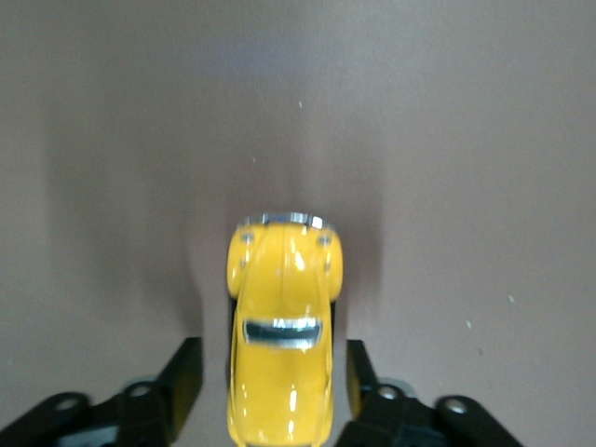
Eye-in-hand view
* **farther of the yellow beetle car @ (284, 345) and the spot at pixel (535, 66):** The spot at pixel (535, 66)
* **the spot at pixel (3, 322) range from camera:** 160 millimetres
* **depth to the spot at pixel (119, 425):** 96 millimetres
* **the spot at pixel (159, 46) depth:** 146 millimetres
